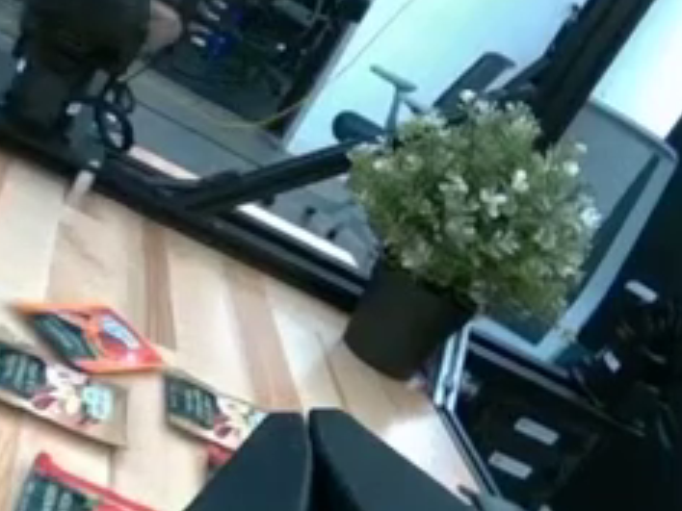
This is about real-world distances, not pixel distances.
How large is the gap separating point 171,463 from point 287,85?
4.123 metres

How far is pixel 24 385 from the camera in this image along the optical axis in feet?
1.426

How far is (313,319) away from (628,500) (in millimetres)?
2106

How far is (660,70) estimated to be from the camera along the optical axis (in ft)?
13.525

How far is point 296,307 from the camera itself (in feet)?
2.578

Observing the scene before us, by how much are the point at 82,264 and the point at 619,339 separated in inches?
25.76

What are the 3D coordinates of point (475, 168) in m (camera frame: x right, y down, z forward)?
(0.095, -0.062, 0.702)

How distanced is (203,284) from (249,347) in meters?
0.083

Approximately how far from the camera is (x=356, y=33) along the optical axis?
4.435 m

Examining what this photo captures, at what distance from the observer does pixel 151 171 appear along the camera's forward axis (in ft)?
2.691

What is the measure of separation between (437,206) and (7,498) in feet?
1.365

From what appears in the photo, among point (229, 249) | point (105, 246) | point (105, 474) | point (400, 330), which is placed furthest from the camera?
point (229, 249)

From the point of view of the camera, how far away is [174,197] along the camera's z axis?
796 mm

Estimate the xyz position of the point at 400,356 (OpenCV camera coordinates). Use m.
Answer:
(0.045, 0.081, 0.759)

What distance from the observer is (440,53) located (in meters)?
4.504

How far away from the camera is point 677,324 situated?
3.312 feet

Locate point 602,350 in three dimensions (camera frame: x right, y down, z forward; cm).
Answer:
(28.1, 10.5, 106.2)

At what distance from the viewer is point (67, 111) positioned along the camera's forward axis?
29.34 inches

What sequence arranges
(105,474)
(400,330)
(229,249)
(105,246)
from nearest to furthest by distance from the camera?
(105,474) < (105,246) < (400,330) < (229,249)

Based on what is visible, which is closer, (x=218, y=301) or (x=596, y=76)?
(x=218, y=301)

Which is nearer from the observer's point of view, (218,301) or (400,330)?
(218,301)

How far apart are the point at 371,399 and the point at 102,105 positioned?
318mm
